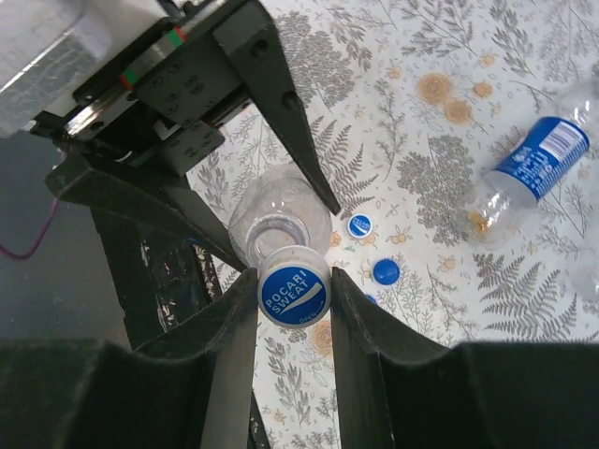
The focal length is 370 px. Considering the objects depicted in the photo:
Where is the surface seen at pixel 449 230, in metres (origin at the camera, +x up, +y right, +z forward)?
(-0.002, 0.173, 0.423)

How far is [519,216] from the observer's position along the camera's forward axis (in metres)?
0.408

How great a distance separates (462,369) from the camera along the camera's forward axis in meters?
0.033

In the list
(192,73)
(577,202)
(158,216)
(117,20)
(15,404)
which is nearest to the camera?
(15,404)

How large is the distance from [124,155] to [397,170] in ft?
1.075

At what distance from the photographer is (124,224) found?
19.92 inches

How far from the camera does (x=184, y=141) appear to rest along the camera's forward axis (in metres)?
0.202

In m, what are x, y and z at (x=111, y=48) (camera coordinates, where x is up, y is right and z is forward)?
(0.067, -0.070, 0.135)

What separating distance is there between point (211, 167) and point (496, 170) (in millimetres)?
339

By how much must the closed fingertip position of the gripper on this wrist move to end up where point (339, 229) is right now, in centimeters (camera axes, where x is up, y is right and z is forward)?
(1.8, 4.9, 29.8)

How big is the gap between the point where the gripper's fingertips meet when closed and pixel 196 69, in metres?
0.095

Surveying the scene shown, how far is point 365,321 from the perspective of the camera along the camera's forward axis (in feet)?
0.299

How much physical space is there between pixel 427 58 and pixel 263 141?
0.751 feet

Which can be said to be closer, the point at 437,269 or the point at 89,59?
the point at 89,59

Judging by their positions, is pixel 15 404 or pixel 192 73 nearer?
pixel 15 404

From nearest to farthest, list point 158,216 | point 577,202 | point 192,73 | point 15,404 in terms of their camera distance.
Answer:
point 15,404, point 192,73, point 158,216, point 577,202

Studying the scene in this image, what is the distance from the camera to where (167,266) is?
19.22 inches

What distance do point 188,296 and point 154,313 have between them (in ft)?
0.167

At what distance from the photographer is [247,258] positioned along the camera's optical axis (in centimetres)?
19.7

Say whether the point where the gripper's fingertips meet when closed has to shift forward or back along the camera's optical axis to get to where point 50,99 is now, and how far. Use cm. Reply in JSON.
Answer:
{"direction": "back", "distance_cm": 5.2}

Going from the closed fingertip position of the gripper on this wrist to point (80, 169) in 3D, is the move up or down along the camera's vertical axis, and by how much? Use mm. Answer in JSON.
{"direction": "up", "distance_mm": 42}

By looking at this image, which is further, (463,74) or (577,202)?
(463,74)

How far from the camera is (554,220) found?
15.86 inches

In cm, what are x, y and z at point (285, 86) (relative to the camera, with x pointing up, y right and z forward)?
(6.4, -0.6, 16.6)

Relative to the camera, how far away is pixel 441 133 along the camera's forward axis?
0.438 m

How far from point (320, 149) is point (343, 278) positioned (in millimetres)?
356

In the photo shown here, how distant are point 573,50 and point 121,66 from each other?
497 millimetres
